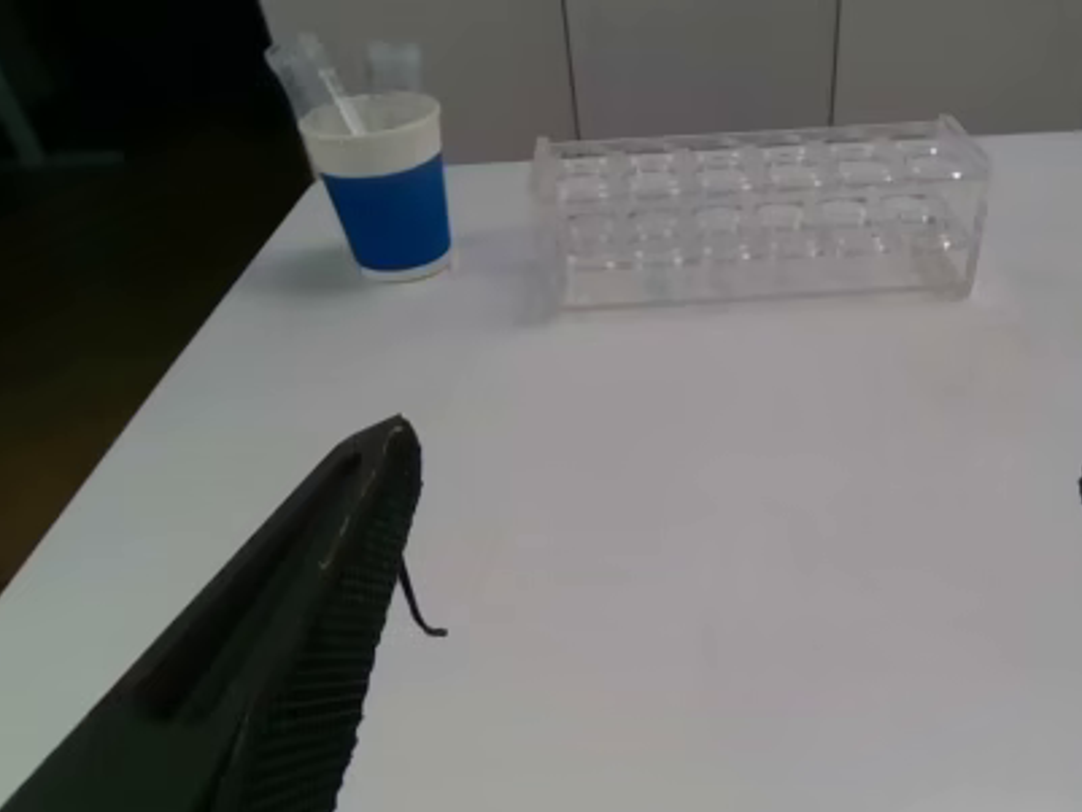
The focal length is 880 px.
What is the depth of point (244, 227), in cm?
239.2
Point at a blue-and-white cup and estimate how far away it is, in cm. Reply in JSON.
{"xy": [381, 165], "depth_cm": 47.4}
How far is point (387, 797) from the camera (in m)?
0.269
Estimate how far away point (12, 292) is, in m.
2.180
